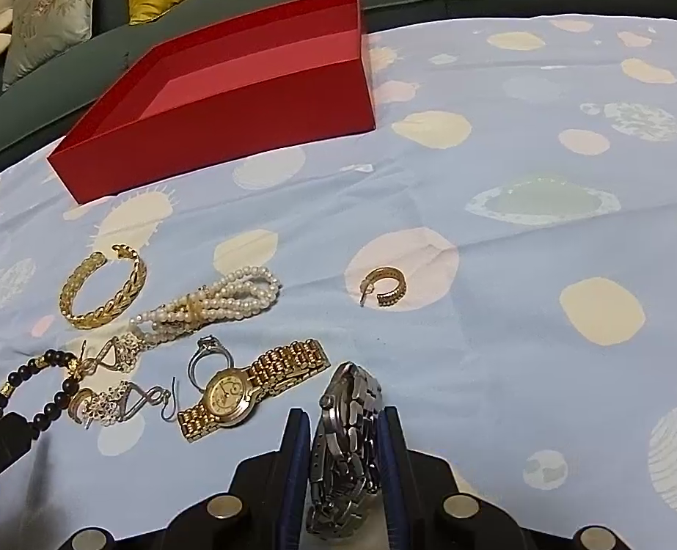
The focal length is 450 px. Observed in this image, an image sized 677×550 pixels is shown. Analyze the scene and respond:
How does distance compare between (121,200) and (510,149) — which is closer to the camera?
(510,149)

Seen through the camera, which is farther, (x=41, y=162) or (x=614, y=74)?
(x=41, y=162)

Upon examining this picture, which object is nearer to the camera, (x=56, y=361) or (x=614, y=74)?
(x=56, y=361)

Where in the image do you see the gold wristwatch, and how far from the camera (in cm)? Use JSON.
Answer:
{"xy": [247, 390], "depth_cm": 15.9}

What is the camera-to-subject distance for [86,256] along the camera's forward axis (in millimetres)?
261

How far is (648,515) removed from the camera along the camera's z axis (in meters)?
0.097

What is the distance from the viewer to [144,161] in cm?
28.8

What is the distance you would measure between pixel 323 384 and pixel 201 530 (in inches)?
3.82

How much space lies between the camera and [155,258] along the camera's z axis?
236mm

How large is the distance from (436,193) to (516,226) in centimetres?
4.4

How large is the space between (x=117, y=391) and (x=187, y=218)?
0.371 feet

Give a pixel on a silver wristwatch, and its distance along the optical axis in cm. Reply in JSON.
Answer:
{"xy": [345, 451], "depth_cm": 11.0}

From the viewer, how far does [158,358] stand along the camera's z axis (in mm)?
188

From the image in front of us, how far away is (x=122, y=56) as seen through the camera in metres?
0.881

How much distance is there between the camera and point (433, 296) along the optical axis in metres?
0.174

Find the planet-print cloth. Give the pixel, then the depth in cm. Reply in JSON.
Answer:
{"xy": [561, 238], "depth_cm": 17.7}

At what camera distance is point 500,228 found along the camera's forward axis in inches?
7.47

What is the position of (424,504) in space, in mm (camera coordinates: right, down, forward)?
(16, 42, 75)

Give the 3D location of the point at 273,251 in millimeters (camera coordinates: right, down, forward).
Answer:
(-31, -11, 214)

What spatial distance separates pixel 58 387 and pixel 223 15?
0.922 meters
